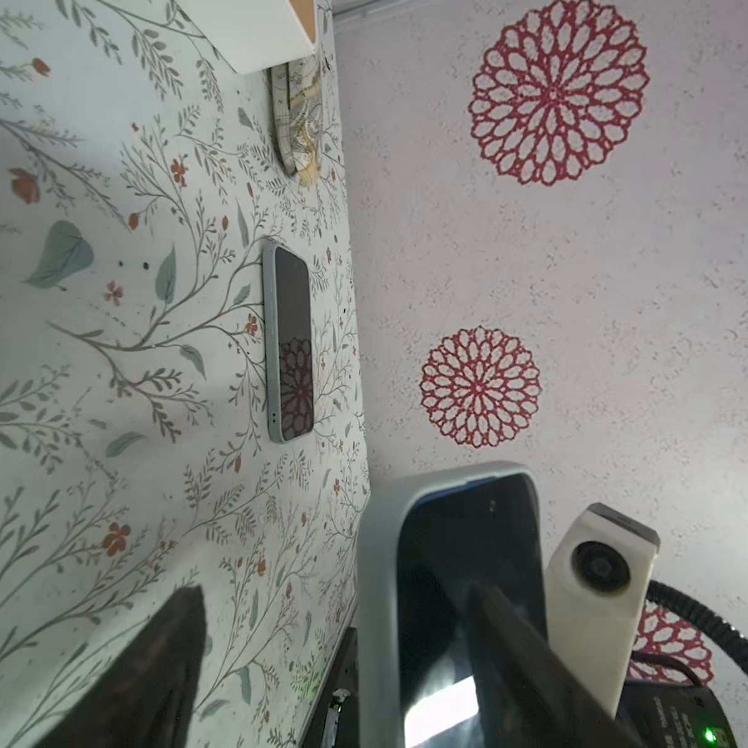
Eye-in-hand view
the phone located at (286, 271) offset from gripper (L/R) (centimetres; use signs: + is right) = -4.5
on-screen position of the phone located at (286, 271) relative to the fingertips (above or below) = above
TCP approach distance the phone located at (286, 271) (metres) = 0.273
